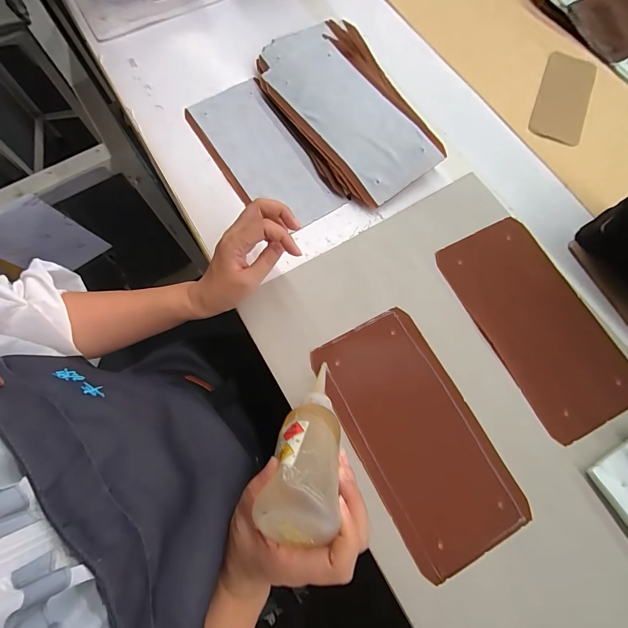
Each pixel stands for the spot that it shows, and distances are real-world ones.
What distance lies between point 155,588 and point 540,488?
0.357 m

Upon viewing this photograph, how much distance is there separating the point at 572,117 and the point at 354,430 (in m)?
0.525

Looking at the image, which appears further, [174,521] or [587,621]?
[587,621]

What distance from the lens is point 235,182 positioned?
45.6 cm

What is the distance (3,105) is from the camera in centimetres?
115.3

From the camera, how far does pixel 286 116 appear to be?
1.550 ft

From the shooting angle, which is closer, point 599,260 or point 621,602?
point 621,602

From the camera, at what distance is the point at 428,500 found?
34.7cm

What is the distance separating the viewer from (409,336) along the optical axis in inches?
15.54

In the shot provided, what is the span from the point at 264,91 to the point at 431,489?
553 millimetres

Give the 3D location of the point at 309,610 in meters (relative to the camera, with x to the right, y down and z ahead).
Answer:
(-0.007, 0.441, 0.508)

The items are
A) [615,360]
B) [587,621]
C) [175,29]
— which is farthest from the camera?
[175,29]

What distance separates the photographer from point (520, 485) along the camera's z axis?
35.0 centimetres

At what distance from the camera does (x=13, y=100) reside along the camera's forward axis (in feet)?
3.741

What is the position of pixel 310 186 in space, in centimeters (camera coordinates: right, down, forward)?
(-0.4, -17.0, 45.4)

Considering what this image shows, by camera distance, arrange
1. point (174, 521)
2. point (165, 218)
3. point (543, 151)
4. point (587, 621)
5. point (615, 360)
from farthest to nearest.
point (165, 218)
point (543, 151)
point (615, 360)
point (587, 621)
point (174, 521)

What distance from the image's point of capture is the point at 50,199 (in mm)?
595

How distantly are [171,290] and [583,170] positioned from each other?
21.80 inches

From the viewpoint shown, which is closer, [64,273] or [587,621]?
[587,621]

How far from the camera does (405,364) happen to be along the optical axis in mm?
386

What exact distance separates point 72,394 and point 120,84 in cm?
47.2

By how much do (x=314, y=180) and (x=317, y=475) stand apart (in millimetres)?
362

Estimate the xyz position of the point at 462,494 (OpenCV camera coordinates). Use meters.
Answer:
(0.152, 0.185, 0.349)
